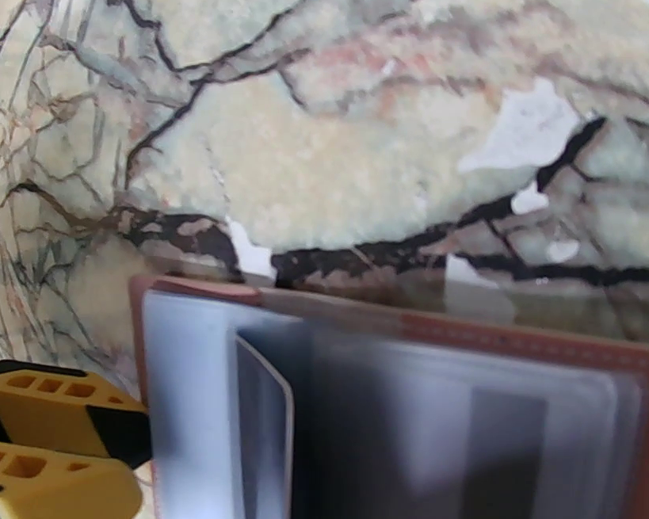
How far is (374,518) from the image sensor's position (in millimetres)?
98

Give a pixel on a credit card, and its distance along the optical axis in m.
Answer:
[264, 445], 0.116 m

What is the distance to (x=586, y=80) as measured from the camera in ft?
0.26

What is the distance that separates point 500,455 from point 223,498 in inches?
3.22

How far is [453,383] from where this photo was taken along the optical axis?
0.285ft

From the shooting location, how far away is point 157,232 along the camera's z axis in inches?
6.77

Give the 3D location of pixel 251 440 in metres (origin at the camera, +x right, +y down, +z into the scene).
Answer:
(-0.017, 0.042, 0.119)

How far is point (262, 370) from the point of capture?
0.11 metres

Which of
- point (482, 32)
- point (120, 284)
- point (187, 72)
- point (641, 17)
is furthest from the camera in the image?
point (120, 284)

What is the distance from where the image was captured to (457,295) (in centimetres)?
10.0

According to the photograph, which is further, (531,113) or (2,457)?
(2,457)

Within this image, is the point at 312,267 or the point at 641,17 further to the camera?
the point at 312,267

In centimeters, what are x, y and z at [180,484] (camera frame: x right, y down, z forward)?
(-4.3, 6.7, 14.5)

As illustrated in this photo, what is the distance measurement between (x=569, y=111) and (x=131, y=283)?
154 millimetres

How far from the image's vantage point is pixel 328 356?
10.6 cm

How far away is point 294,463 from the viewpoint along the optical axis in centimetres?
11.2

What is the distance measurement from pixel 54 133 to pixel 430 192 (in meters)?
0.21

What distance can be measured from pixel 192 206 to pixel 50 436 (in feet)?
0.32
